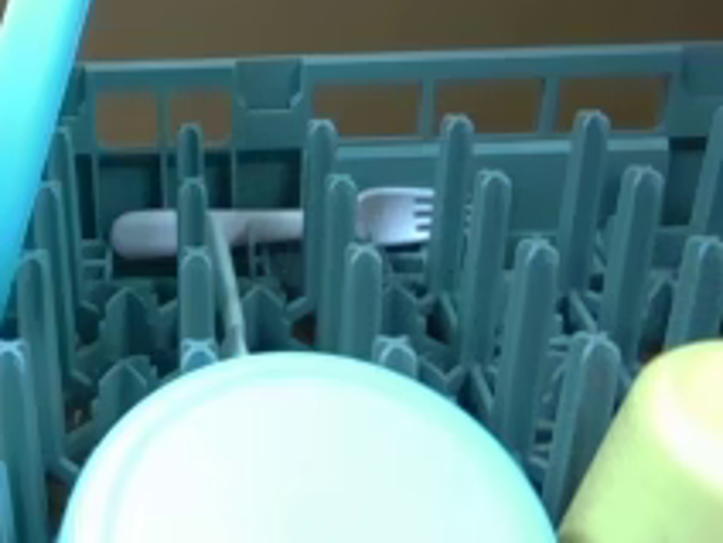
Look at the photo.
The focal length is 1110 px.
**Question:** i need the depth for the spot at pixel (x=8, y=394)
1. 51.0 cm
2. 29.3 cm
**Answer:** 2. 29.3 cm

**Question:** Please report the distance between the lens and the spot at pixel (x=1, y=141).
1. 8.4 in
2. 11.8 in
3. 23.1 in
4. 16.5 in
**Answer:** 2. 11.8 in

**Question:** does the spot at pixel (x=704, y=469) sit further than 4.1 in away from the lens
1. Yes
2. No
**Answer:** 1. Yes

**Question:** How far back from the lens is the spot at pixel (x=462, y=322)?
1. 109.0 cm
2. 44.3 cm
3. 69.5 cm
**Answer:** 2. 44.3 cm

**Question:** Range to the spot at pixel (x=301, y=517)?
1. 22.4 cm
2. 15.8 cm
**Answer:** 1. 22.4 cm

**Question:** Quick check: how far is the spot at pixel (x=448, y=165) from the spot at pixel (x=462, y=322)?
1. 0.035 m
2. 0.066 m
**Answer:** 2. 0.066 m

